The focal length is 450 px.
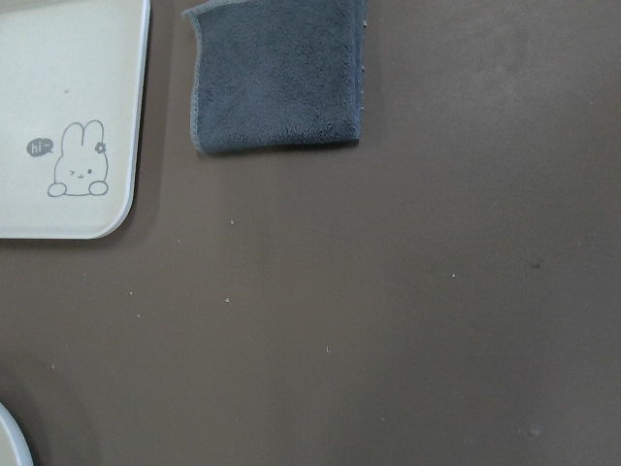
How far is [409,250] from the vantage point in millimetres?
286

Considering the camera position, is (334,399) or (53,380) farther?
(53,380)

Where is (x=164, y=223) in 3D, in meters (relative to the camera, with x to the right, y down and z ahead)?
(-0.112, -0.006, 0.340)

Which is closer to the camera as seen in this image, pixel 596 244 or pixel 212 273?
pixel 596 244

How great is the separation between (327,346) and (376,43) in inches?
8.26

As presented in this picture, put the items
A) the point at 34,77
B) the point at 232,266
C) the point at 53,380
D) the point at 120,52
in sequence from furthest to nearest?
the point at 34,77, the point at 120,52, the point at 53,380, the point at 232,266

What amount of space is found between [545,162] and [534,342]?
107mm

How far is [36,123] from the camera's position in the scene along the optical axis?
0.389 metres

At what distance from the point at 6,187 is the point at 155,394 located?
0.227 meters

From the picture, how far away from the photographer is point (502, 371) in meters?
0.262

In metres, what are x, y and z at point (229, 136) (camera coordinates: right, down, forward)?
(-0.059, -0.068, 0.320)

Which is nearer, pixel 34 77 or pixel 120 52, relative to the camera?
pixel 120 52

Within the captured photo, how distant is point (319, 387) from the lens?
29.1 centimetres

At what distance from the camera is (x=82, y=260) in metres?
0.358

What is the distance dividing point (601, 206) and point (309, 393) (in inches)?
8.27

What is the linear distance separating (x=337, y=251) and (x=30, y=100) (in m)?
0.310

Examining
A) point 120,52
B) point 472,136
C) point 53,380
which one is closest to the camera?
point 472,136

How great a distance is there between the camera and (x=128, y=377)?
33.2 cm

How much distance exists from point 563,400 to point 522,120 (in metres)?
0.166

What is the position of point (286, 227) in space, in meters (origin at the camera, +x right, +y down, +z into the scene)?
(-0.017, -0.003, 0.312)

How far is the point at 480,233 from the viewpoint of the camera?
27.6cm

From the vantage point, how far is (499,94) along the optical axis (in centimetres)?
28.4

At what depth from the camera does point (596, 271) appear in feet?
0.838
